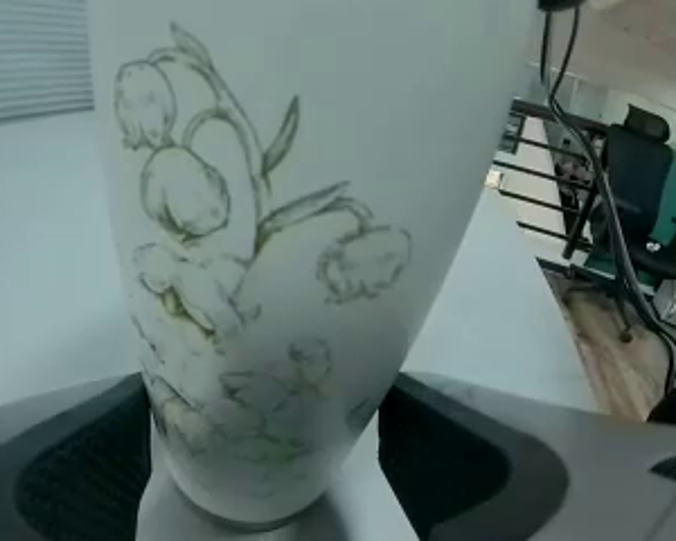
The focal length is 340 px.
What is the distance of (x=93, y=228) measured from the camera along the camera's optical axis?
25.2 cm

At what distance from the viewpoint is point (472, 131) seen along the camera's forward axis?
44mm

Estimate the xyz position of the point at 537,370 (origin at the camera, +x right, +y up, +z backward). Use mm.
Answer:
(135, -69, -224)

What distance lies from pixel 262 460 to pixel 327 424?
0.02 metres

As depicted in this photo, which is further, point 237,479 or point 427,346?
point 427,346

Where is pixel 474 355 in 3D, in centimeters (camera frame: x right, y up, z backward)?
(9.1, -5.7, -22.8)

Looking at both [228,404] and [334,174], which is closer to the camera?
[334,174]

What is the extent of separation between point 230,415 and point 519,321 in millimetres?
266

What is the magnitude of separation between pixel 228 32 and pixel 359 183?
0.075ft

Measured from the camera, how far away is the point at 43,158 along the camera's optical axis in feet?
1.21

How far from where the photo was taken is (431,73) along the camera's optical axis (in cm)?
3.6

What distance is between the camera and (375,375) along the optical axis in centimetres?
6.9

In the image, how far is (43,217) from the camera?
0.25 m

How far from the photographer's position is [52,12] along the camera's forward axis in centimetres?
49.2

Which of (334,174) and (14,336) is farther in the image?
(14,336)

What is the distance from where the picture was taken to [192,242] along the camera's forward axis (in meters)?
0.04

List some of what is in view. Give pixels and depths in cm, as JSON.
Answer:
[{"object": "cup", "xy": [309, 89], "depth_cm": 3.3}]

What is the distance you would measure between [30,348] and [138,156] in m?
0.18
